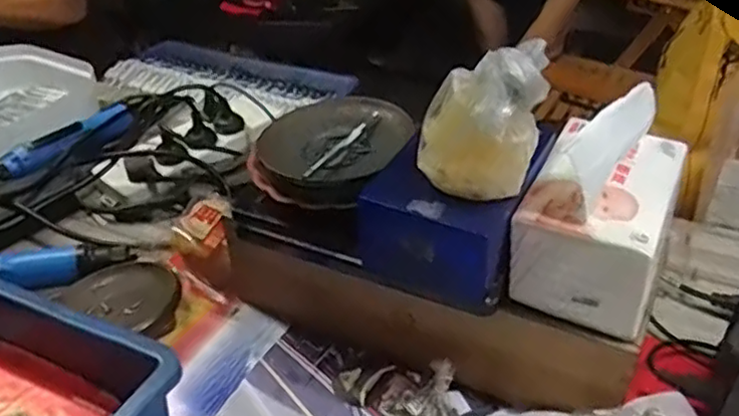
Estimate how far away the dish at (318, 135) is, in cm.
52.2
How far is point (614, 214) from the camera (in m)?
0.419
